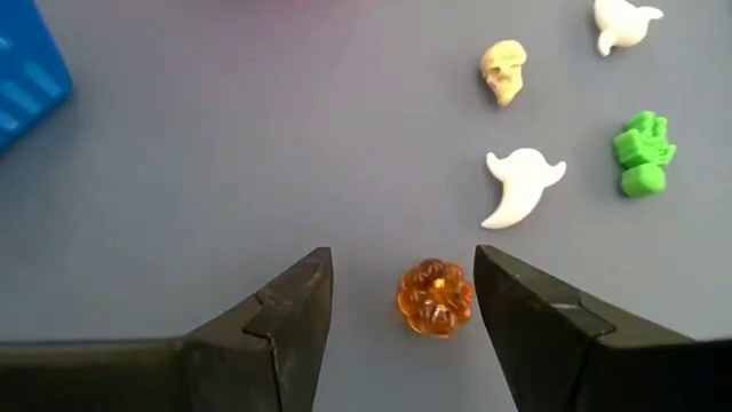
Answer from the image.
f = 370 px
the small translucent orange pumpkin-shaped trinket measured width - 2.2 cm
